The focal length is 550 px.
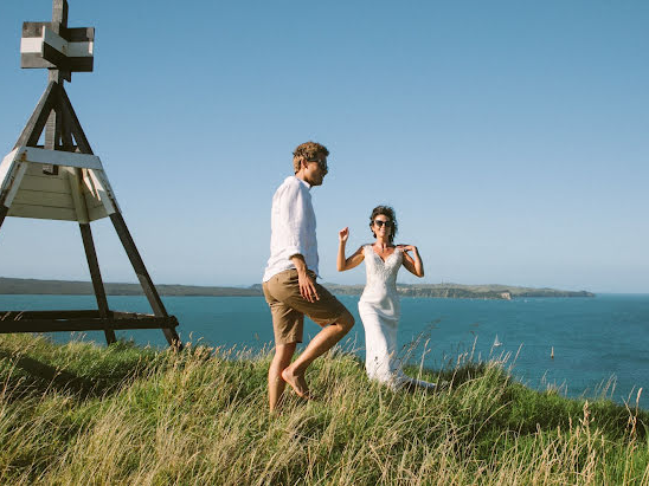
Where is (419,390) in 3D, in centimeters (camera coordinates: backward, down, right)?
(-543, 145, 93)

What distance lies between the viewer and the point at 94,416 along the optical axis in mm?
4264

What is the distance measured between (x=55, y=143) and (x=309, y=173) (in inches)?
143

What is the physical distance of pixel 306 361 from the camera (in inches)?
182

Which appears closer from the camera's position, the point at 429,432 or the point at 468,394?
the point at 429,432

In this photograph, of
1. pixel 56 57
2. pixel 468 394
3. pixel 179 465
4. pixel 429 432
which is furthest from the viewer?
pixel 56 57

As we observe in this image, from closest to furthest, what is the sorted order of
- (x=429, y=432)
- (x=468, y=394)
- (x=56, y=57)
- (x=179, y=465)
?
1. (x=179, y=465)
2. (x=429, y=432)
3. (x=468, y=394)
4. (x=56, y=57)

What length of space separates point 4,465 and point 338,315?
8.18 ft

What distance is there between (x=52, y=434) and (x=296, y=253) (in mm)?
2243

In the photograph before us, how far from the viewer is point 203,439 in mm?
3690

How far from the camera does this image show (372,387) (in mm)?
4950

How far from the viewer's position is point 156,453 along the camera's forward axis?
11.6 ft

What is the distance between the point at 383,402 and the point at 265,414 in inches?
40.0

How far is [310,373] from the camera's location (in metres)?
6.22

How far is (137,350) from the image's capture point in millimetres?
7207

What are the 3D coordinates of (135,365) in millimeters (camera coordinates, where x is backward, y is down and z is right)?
(-6387, 1425, -2183)

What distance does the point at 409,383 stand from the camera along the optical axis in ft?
19.5

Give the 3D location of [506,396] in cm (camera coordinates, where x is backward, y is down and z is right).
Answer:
(-590, 164, 194)

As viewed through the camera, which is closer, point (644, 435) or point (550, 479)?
point (550, 479)

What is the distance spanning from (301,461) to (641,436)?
13.0 ft

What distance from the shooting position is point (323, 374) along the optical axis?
231 inches

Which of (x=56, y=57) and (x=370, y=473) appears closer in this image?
(x=370, y=473)

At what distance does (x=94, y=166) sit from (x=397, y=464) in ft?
15.6
